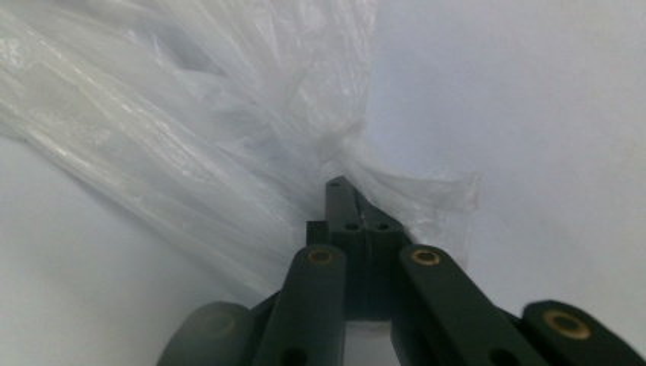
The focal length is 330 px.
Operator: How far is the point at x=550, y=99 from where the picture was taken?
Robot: About 14.4 cm.
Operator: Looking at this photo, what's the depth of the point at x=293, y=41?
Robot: About 12.2 cm.
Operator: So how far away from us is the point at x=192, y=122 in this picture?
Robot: About 10.1 cm.
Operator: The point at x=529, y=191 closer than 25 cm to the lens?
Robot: Yes.
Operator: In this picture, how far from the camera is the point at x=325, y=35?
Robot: About 12.6 cm.
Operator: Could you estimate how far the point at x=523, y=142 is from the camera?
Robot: About 14.1 cm.
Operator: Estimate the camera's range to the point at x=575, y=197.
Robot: About 13.9 cm.
